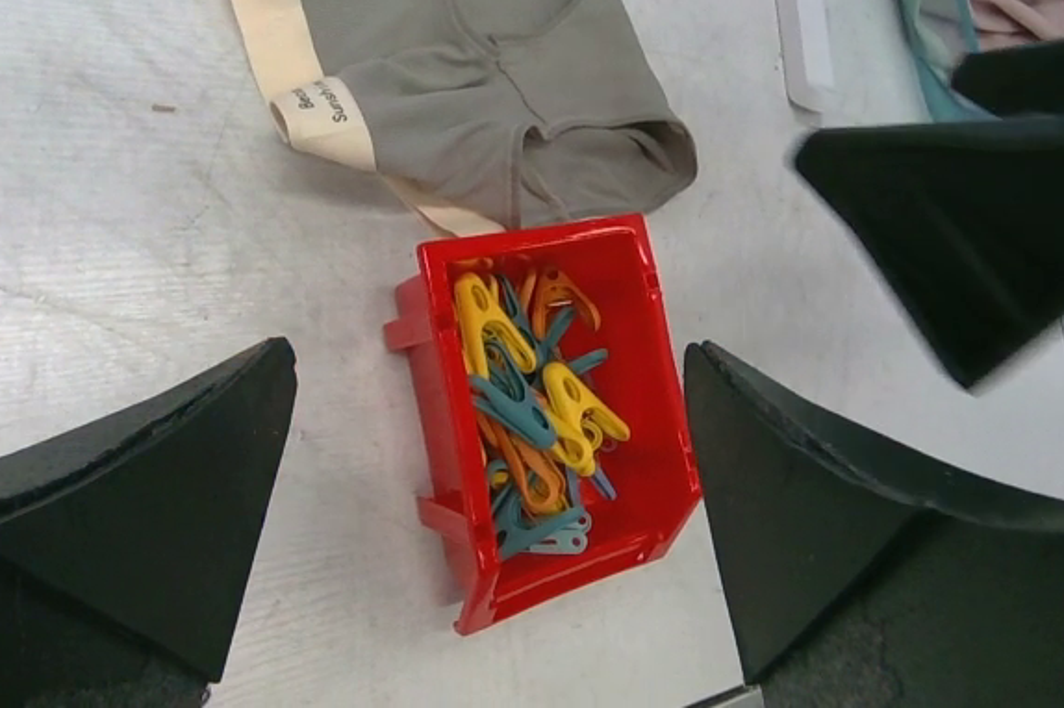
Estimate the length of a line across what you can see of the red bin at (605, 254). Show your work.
Real size: about 17.6 cm
Edge pixels: (507, 232), (576, 585)
Apparent size = sqrt((576 - 507)^2 + (585 - 232)^2) = 360 px
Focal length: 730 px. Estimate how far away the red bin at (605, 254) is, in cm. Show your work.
Depth = focal length * real size / apparent size = 730 * 17.6 / 360 = 35.7 cm
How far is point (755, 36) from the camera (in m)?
0.54
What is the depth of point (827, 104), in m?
0.53
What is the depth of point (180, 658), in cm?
9.9
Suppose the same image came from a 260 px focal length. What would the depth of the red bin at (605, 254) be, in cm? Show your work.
Depth = focal length * real size / apparent size = 260 * 17.6 / 360 = 12.7 cm
